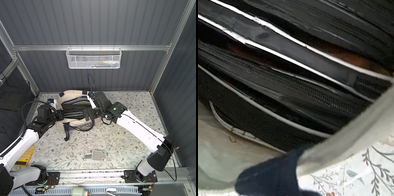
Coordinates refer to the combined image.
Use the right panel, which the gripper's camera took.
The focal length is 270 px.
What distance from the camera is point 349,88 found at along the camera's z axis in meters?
0.22

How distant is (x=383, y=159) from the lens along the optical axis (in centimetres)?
36.0

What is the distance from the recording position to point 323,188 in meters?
0.37

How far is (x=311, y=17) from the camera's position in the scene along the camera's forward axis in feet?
0.72

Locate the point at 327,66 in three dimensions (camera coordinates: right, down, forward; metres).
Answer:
(0.025, -0.026, 0.219)

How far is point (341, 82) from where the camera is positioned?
0.22 m

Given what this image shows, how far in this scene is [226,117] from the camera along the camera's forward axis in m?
0.25

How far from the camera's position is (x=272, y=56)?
0.759ft

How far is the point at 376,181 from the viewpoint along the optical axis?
0.36 m

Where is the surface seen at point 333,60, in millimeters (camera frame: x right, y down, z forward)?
(30, -30, 219)

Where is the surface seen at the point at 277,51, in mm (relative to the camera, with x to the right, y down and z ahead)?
(-16, -38, 224)

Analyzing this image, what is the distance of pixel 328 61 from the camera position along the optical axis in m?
0.22
